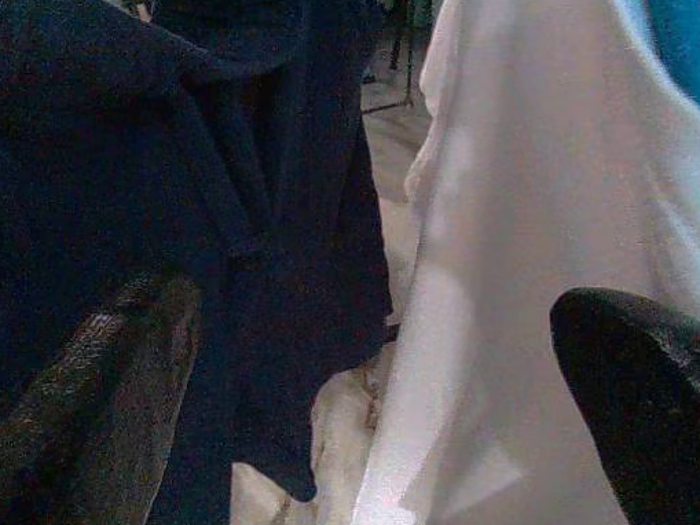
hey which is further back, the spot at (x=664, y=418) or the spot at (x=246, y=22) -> spot at (x=246, y=22)
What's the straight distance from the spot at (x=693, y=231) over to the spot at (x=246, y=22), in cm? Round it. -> 20
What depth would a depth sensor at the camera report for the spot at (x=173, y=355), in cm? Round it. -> 8
